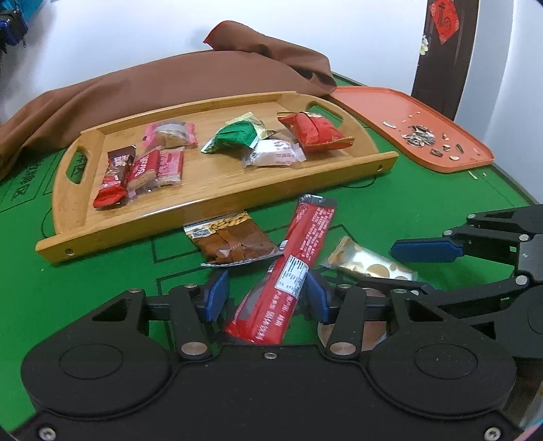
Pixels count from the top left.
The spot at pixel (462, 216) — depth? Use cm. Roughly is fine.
23
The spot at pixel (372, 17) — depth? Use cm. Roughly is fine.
85
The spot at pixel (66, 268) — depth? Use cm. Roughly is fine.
16
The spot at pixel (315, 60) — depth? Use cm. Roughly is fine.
52
